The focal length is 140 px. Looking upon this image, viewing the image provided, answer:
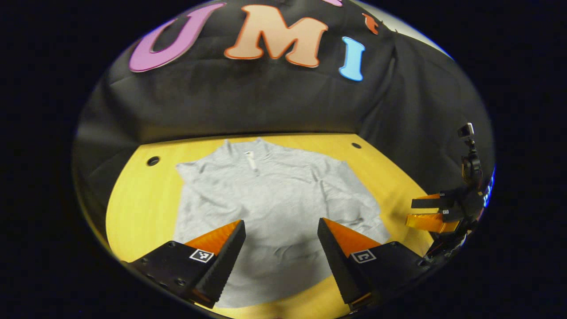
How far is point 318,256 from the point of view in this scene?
6.96 inches

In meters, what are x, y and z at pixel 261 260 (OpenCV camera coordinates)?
(-0.033, 0.176, 0.164)

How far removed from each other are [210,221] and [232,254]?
0.556 feet

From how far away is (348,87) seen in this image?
0.506 m

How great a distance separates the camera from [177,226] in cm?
16.8

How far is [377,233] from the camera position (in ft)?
0.709

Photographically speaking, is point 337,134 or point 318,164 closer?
point 318,164

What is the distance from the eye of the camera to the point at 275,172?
372mm

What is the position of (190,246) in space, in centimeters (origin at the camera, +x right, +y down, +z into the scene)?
(-6.8, 7.1, 6.7)

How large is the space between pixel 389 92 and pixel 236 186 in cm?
88.7

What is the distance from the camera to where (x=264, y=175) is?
1.165ft

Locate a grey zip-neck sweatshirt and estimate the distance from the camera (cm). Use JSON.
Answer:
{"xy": [274, 199], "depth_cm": 29.8}

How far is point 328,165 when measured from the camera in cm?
43.2

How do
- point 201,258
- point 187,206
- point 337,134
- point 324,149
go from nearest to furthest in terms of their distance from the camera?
point 201,258, point 187,206, point 324,149, point 337,134

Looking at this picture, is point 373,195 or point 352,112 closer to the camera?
point 373,195

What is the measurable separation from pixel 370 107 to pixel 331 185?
0.587m

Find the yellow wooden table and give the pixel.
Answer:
(136, 204)

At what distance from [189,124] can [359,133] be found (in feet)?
2.710

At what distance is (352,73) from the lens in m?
0.469
